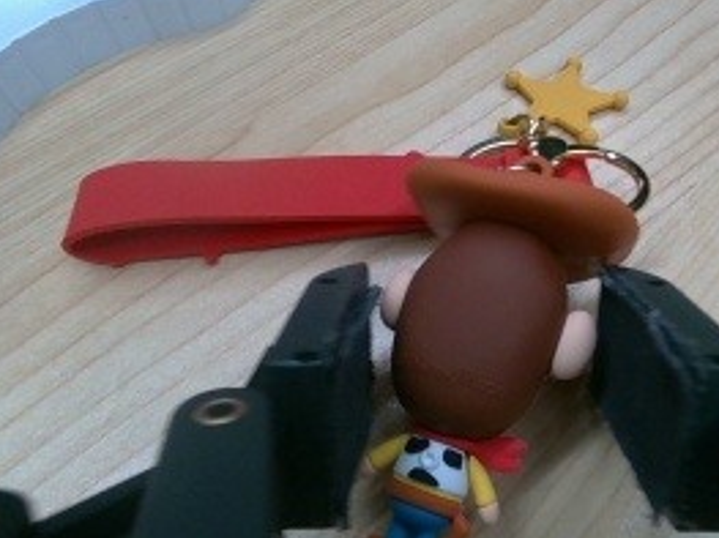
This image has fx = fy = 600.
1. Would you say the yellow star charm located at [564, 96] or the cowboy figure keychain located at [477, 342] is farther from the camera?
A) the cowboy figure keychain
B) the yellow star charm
B
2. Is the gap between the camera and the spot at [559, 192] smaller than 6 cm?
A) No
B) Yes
A
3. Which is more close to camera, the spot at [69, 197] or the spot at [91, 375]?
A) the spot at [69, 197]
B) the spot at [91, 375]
B
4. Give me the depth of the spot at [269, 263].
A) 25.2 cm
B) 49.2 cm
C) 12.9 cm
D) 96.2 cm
C
